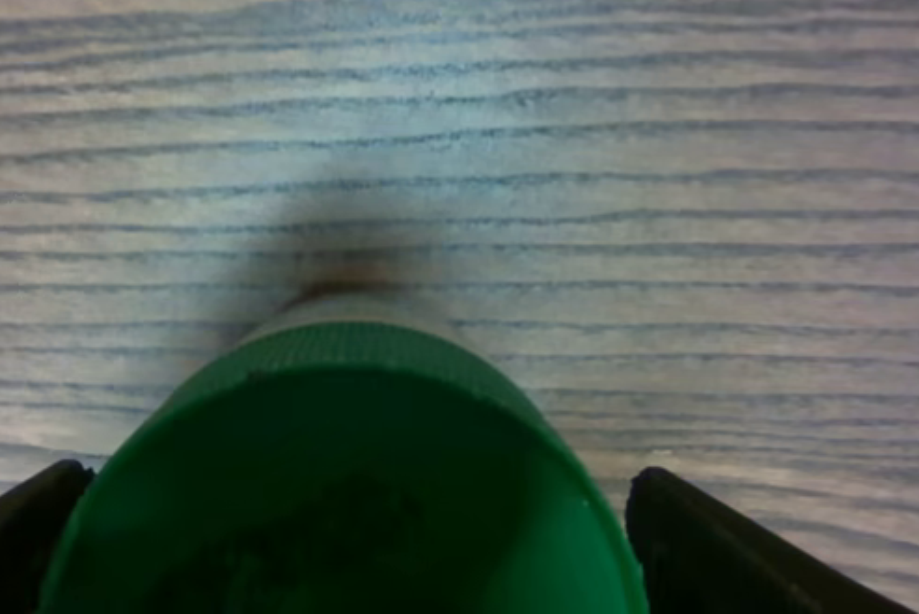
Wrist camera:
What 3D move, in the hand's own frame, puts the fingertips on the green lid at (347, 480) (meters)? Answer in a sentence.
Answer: To land the fingertips on the green lid at (347, 480), translate the gripper 0.003 metres to the left, 0.027 metres up and 0.025 metres back.
